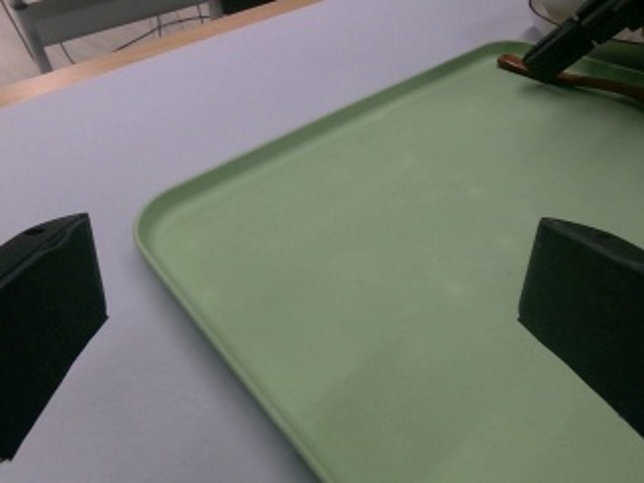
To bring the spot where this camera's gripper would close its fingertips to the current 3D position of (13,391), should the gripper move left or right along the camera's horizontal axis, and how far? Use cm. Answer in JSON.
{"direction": "left", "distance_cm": 4.6}

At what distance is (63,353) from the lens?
0.074 metres

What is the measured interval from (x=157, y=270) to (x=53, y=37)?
1.583 metres

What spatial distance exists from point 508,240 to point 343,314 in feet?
0.327

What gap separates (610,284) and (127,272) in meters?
0.202

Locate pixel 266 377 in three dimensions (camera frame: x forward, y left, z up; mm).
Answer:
(176, 23, -55)

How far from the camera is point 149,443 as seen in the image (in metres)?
0.156

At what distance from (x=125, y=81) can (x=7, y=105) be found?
107mm

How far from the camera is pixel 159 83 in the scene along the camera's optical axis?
372mm

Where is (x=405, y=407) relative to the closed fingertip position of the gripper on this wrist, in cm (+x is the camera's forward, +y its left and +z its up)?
(5.7, -3.2, -6.1)

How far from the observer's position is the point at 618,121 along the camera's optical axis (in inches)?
12.68

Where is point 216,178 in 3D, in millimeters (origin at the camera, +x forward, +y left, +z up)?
(261, 65, 39)

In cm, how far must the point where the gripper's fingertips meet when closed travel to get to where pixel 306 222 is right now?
13.1

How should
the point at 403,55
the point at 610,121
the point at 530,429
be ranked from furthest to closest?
the point at 403,55 → the point at 610,121 → the point at 530,429

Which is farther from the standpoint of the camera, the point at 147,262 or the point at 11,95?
the point at 11,95

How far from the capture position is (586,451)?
161 mm

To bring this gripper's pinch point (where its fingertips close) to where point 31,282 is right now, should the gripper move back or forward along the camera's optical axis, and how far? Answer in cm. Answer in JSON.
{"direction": "back", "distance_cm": 4.6}

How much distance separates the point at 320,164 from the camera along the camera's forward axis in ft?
0.922

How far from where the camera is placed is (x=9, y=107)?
34.3 cm

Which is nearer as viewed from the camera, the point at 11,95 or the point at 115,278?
the point at 115,278

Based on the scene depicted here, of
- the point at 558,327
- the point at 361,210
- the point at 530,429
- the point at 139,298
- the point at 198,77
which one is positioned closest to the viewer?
the point at 558,327

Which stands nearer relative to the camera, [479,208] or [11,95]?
[479,208]

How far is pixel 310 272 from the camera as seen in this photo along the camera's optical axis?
21.6cm

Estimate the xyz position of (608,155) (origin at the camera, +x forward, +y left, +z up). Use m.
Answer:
(0.292, -0.180, 0.054)

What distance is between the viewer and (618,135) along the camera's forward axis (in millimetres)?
308

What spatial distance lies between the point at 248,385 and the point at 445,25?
44.3cm

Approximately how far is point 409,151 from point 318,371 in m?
0.169
